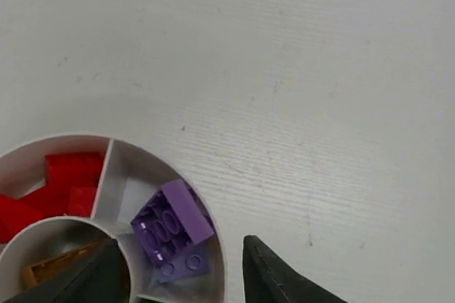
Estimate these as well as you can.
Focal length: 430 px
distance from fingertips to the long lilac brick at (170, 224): 2 inches
